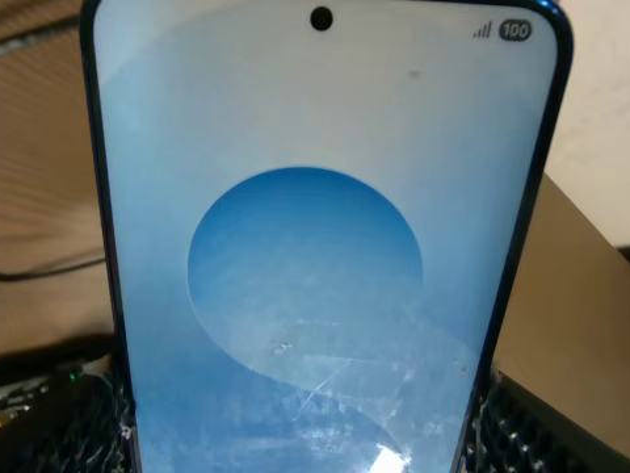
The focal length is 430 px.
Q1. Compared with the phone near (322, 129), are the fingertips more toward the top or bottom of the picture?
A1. Bottom

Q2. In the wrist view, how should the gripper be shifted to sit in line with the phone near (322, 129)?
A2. Right: 0 centimetres / up: 6 centimetres

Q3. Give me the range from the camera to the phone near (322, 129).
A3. 7 centimetres

